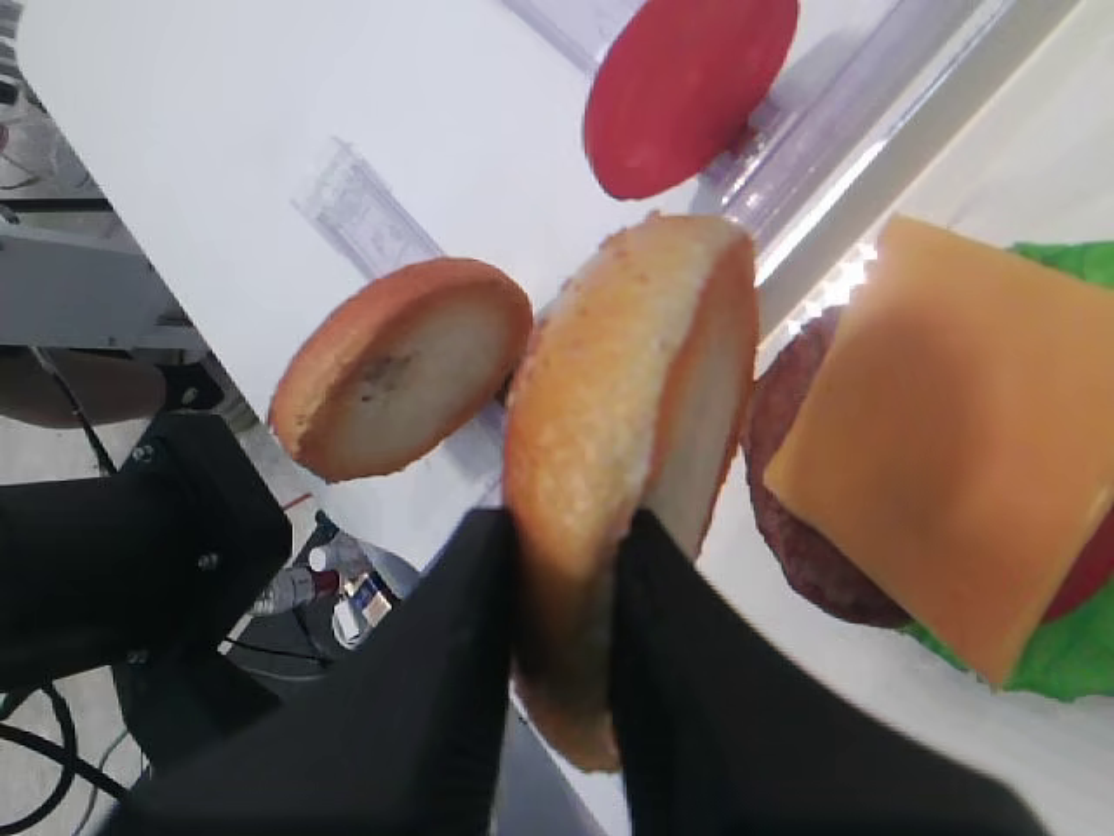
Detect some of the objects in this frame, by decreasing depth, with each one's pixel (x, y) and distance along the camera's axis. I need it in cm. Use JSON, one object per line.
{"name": "clear plastic ruler", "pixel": [347, 201], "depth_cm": 39.3}
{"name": "red tomato slice", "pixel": [684, 79], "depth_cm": 24.8}
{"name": "brown burger patty", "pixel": [817, 570], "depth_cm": 23.7}
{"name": "green lettuce leaf", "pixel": [1071, 657], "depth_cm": 22.1}
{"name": "orange cheese slice", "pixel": [952, 438], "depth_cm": 20.5}

